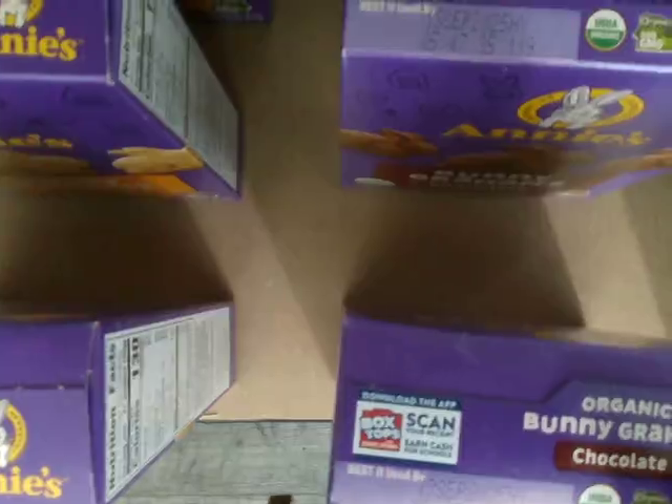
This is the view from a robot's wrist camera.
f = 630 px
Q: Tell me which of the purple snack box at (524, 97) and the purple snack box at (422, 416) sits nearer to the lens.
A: purple snack box at (422, 416)
